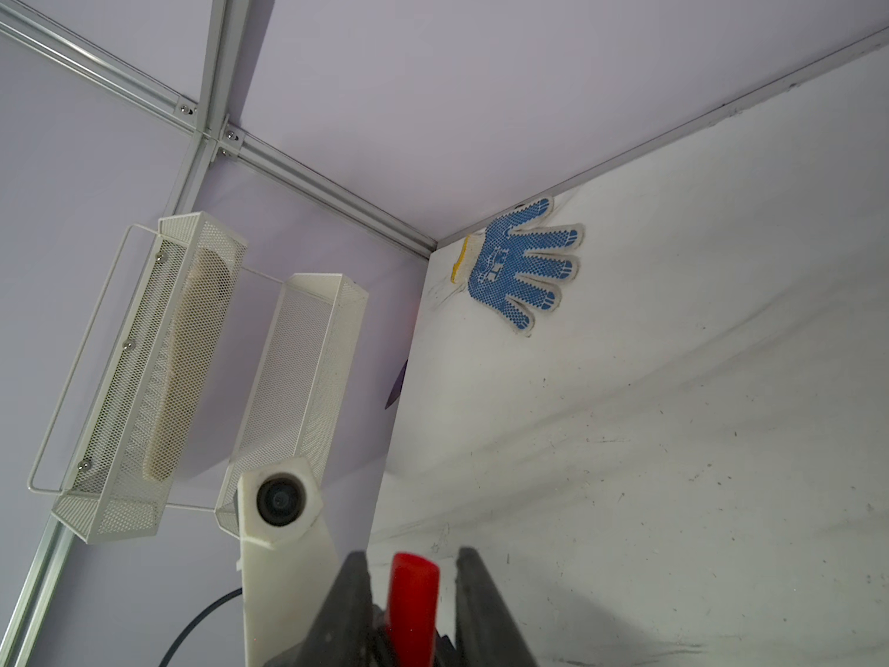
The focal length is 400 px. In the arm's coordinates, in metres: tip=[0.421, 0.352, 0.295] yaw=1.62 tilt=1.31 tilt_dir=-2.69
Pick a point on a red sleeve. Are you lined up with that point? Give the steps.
Red sleeve: at (415, 611)
Going straight down, the gripper lands at: (409, 571)
Gap right in the image ≈ 0.006 m
Gap up in the image ≈ -0.007 m
Image right, in the arm's axes = (cos(yaw), sin(yaw)) = (cos(1.62), sin(1.62)) = (-0.049, 0.999)
Image up, in the arm's axes = (-sin(yaw), cos(yaw)) = (-0.999, -0.049)
Move = gap right × image right + gap up × image up = 0.006 × (-0.049, 0.999) + (-0.007) × (-0.999, -0.049) = (0.007, 0.006) m
Target = tip + move = (0.421, 0.352) + (0.007, 0.006) = (0.428, 0.358) m
Distance to move = √(0.007² + 0.006²) = 0.009 m
Lined up (within 0.02 m)? 0.009 < 0.02, so yes
